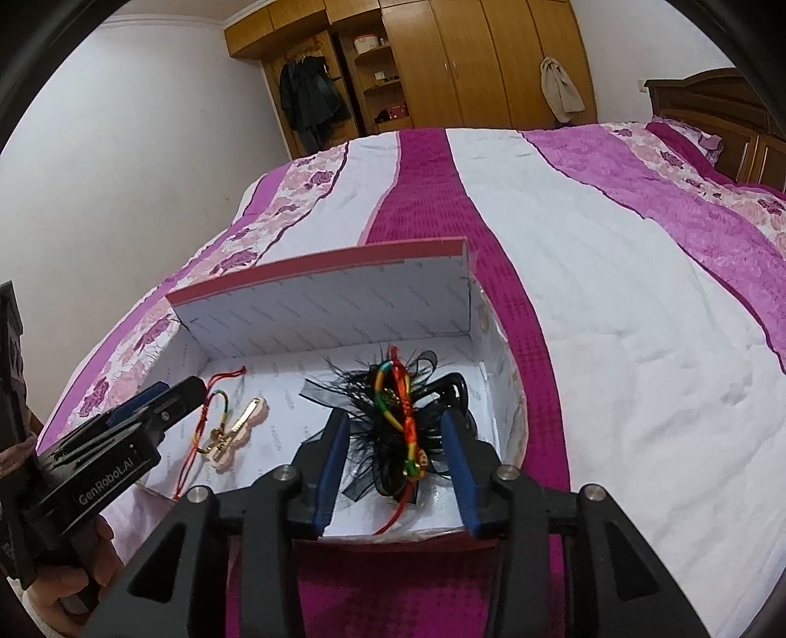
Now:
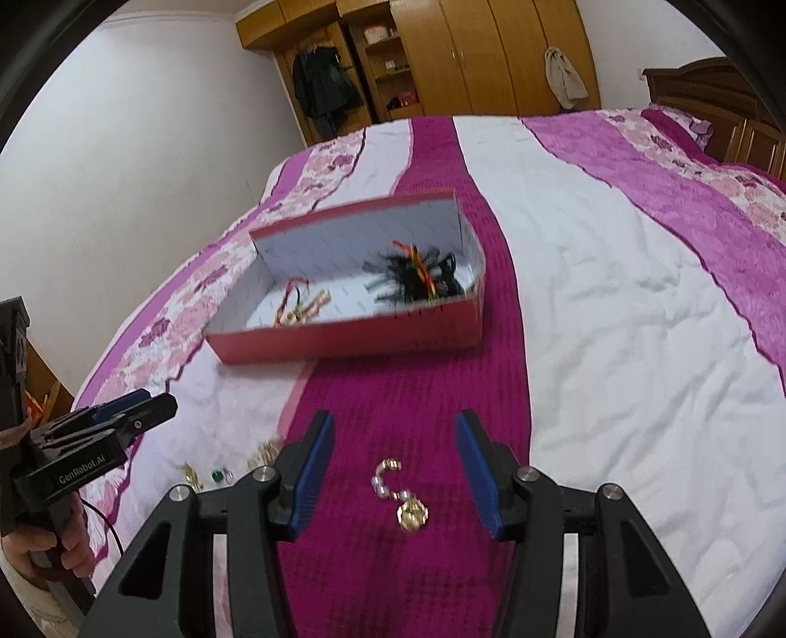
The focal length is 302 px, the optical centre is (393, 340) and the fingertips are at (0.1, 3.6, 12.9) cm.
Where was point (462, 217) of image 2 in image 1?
[473, 283]
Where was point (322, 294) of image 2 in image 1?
[256, 405]
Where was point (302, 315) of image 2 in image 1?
[226, 443]
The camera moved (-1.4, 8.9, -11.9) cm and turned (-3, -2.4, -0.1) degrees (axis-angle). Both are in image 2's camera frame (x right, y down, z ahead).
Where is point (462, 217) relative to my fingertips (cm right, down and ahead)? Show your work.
Match in image 1: (473, 283)
Lens distortion: too large to triangulate
Depth by eye ≈ 30.5 cm
Right of the camera ≈ 7.5 cm
Down from the camera ≈ -13.4 cm
Offset = (right, down, depth) - fingertips = (7.5, -13.4, 30.5) - (0.1, 3.6, 12.9) = (7.4, -17.0, 17.6) cm
Is that point where the fingertips would close? no
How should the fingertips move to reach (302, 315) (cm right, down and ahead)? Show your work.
Match in image 1: (226, 443)
Lens distortion: too large to triangulate
Depth by eye ≈ 30.8 cm
Right of the camera ≈ -9.6 cm
Down from the camera ≈ -2.6 cm
Offset = (right, down, depth) - fingertips = (-9.6, -2.6, 30.8) - (0.1, 3.6, 12.9) = (-9.7, -6.2, 17.9) cm
Is that point where the fingertips would close? no
